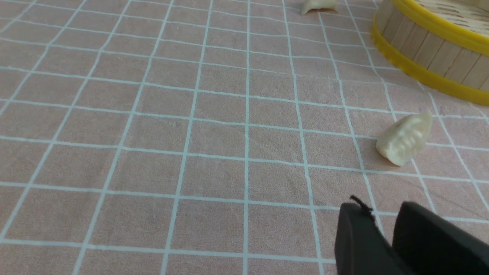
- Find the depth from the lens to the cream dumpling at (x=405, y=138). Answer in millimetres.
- roughly 304mm
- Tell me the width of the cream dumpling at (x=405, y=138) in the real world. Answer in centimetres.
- roughly 3.2cm
